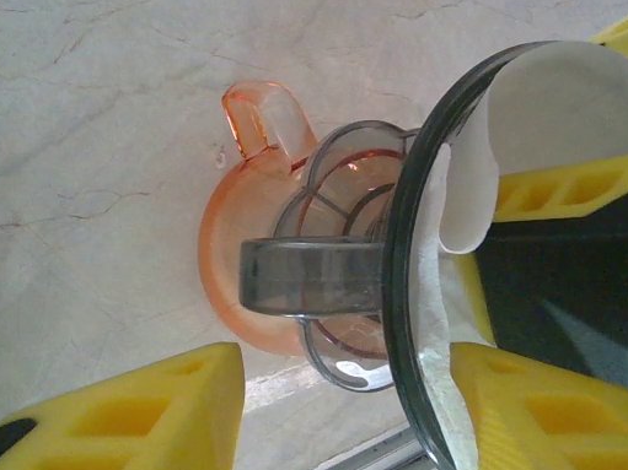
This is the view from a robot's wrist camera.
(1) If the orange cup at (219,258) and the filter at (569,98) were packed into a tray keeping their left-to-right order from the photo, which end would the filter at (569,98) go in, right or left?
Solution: right
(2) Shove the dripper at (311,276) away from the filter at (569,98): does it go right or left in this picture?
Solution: left
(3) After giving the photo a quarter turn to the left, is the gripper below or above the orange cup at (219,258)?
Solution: above
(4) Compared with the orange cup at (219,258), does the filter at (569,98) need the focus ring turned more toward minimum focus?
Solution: yes
